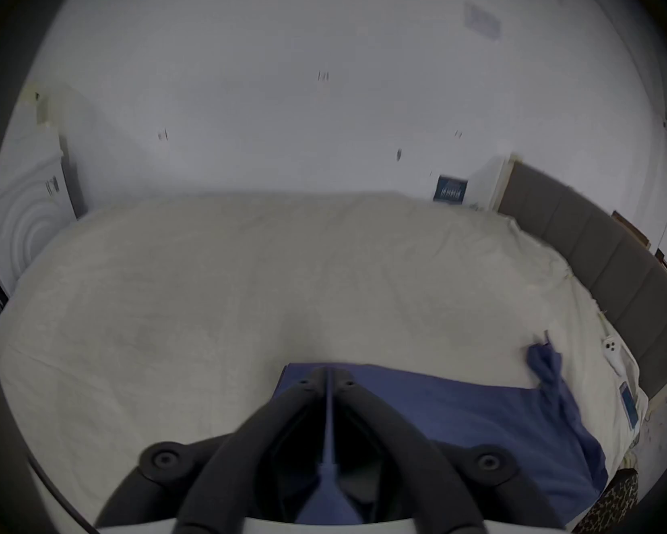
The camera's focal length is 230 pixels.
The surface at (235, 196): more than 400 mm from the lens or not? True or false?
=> True
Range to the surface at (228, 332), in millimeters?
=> 311 mm
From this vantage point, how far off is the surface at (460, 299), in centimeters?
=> 42.4 cm
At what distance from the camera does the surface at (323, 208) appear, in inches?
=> 27.9 in
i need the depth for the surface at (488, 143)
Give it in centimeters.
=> 82.5 cm
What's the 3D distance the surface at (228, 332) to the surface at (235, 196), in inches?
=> 23.9 in
